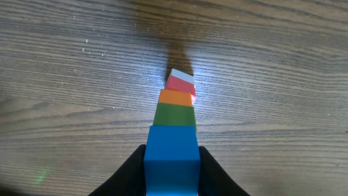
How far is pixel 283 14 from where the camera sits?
0.17 metres

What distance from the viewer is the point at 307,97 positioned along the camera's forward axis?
0.672 ft

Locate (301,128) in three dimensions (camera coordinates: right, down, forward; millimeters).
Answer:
(164, 36, 224)

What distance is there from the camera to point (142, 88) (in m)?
0.20

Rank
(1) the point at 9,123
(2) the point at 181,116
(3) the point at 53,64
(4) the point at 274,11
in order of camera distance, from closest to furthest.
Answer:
1. (2) the point at 181,116
2. (4) the point at 274,11
3. (3) the point at 53,64
4. (1) the point at 9,123

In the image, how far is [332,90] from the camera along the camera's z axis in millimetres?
201

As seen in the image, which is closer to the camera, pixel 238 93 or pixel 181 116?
pixel 181 116

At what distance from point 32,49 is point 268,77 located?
0.26 m

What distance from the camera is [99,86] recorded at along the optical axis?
0.670 ft

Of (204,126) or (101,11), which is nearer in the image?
(101,11)

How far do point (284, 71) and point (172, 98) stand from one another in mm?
137

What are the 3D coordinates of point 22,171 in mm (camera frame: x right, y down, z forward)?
(-233, 111, 275)

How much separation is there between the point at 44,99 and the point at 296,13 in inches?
11.30

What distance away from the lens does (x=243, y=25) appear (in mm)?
171

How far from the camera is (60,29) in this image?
0.18 m

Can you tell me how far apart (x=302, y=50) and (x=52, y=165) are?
0.36m

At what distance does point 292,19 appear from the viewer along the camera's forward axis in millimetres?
168
